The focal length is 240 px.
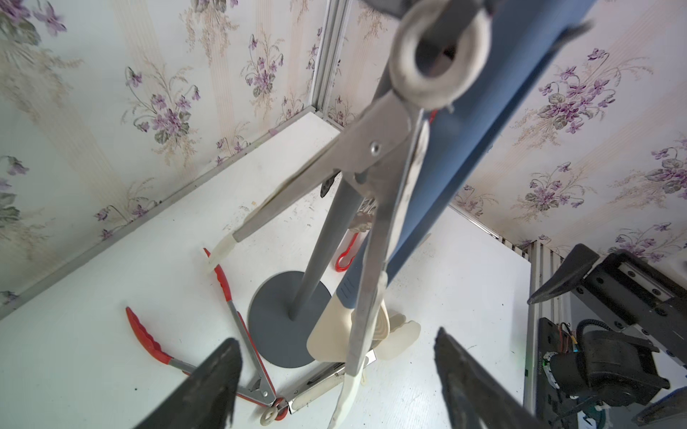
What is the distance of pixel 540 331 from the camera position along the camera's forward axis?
51.8 centimetres

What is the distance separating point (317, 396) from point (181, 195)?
0.417 meters

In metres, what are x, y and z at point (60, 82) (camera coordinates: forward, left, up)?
(0.261, 0.315, 0.138)

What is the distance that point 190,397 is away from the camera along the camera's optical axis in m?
0.066

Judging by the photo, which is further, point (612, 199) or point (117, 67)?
point (612, 199)

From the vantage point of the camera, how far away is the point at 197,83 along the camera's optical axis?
0.401 meters

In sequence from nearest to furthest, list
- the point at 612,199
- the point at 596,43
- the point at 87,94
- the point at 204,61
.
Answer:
the point at 87,94 < the point at 204,61 < the point at 596,43 < the point at 612,199

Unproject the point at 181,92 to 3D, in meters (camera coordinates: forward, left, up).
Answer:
(0.385, 0.263, 0.185)

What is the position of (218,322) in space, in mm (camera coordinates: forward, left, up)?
(362, 189, -152)

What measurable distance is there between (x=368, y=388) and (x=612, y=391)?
0.359m

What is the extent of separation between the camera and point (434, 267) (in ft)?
1.740

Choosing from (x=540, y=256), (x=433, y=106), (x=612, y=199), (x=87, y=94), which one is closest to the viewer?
(x=433, y=106)

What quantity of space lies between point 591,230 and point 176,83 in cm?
92.8

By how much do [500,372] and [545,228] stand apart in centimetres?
40.2

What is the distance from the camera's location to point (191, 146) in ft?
1.489

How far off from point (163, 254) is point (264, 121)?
14.33 inches

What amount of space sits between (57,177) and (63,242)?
0.332 ft

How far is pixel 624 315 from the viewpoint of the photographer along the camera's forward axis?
0.852 ft

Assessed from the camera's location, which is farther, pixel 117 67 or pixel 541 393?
pixel 541 393

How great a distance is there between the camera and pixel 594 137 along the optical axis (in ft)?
1.643

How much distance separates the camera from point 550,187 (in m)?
0.593

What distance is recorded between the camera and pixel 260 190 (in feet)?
1.658
